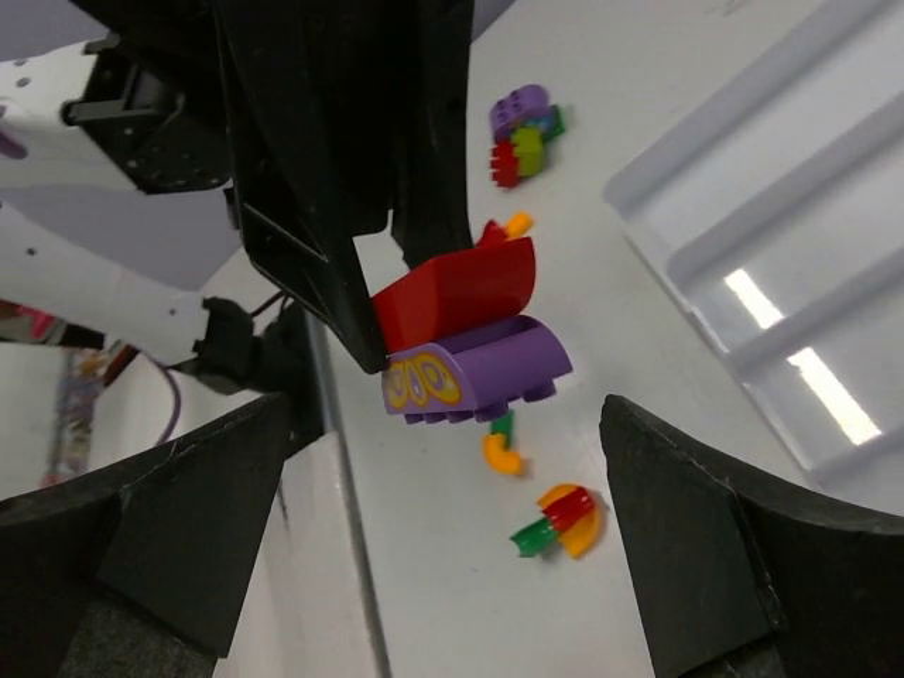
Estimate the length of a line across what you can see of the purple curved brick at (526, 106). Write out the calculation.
Physical size ≈ 5.8 cm
Edges: (490, 125), (546, 96)
Size in the image = sqrt((546 - 490)^2 + (125 - 96)^2) = 63 px
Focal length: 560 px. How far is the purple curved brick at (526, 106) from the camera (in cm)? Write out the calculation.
Depth = focal length * physical size / size in the image = 560 * 5.8 / 63 = 51.6 cm
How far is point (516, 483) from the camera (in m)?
0.444
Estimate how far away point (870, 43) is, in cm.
37.9
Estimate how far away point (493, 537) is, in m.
0.441
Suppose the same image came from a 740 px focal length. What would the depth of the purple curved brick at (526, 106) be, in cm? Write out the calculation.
Depth = focal length * physical size / size in the image = 740 * 5.8 / 63 = 68.1 cm
